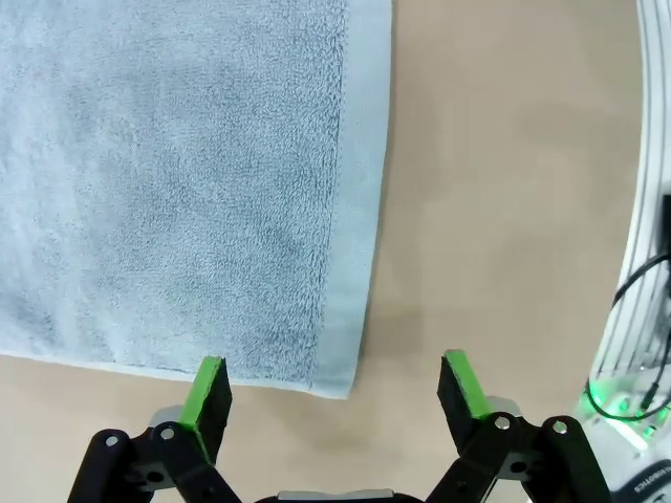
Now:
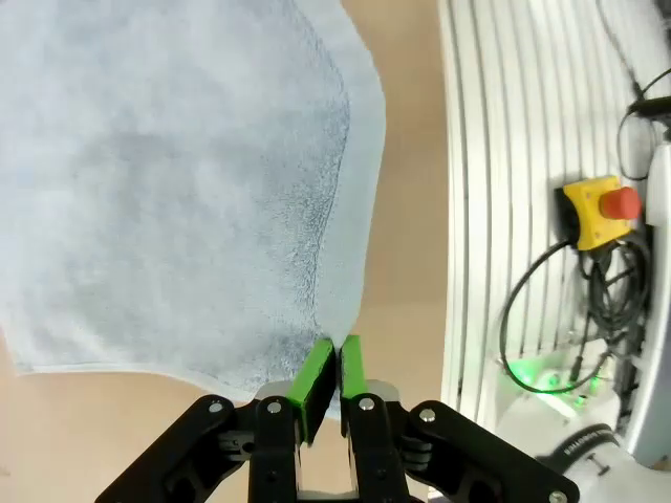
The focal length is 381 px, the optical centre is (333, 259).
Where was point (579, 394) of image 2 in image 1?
[648, 424]
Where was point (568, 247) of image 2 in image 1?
[664, 263]
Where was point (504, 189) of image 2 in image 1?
hidden
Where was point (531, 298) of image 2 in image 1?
[622, 312]
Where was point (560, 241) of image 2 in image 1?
[658, 255]
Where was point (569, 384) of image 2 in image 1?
[640, 411]
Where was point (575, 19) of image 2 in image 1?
out of view
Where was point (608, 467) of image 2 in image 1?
out of view
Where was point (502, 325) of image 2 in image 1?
hidden
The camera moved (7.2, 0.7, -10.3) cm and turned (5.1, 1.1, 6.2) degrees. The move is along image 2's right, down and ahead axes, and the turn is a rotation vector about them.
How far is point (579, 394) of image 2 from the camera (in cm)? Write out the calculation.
Same point in image 1: (648, 424)
Lens distortion: too large to triangulate
Depth ≈ 40.6 cm
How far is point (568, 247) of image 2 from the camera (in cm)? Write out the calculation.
Same point in image 1: (664, 263)
Lens distortion: too large to triangulate
Depth ≈ 43.6 cm
